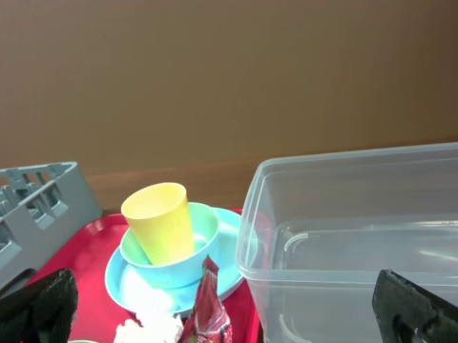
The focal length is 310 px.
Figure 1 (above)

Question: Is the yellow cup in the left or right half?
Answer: left

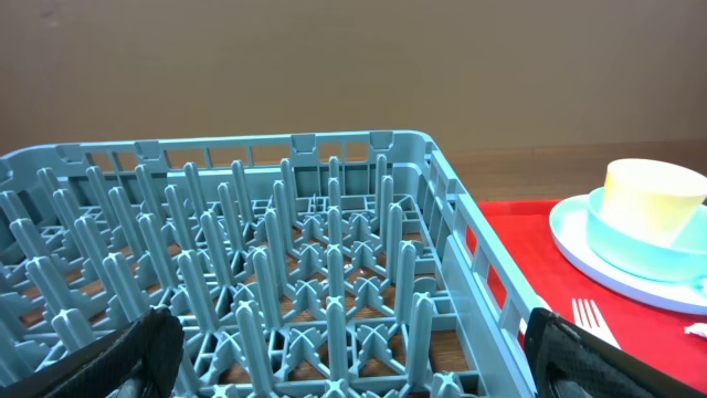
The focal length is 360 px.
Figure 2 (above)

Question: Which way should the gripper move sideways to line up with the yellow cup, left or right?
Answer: right

